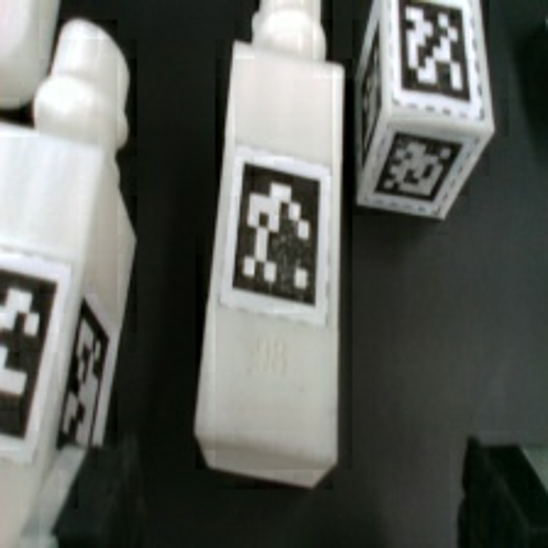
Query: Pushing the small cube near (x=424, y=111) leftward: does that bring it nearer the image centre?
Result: yes
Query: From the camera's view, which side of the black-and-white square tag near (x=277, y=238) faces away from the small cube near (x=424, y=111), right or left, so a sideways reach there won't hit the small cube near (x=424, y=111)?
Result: left
